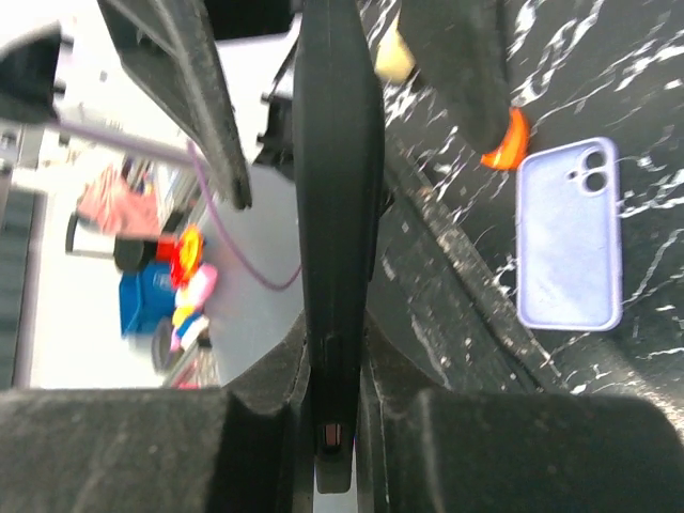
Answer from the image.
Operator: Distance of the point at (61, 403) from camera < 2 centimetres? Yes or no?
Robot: No
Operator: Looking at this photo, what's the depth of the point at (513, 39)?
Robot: Its depth is about 41.0 centimetres.
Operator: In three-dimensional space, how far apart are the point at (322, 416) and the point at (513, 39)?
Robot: I'd say 44.2 centimetres.
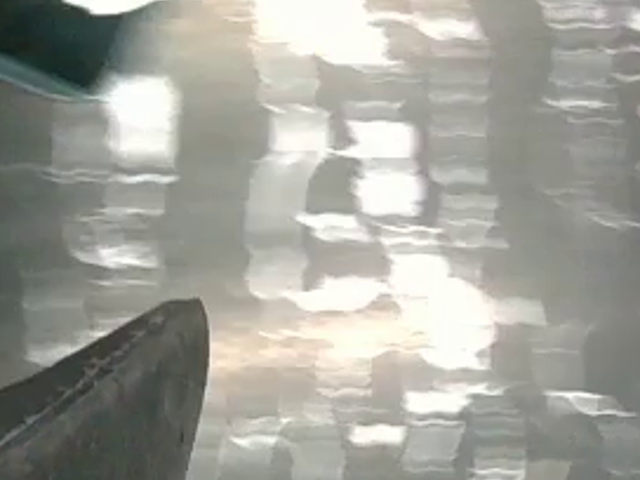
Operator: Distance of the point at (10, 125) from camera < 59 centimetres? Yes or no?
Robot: Yes
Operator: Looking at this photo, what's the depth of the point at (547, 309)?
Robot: Its depth is about 30.4 centimetres.
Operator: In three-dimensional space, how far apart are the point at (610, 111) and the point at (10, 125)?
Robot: I'd say 18.3 centimetres.
